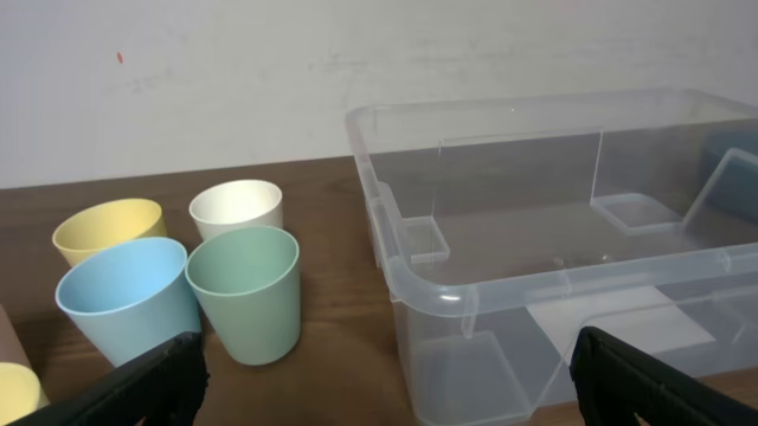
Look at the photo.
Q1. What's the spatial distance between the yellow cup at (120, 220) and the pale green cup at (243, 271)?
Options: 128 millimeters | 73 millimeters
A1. 128 millimeters

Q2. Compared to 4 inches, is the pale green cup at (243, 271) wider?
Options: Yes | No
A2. No

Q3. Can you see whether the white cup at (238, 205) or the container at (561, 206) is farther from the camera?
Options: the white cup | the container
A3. the container

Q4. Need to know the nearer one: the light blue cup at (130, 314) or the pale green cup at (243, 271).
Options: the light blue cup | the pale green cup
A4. the light blue cup

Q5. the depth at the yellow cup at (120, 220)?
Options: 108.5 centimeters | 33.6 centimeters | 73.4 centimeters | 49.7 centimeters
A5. 33.6 centimeters

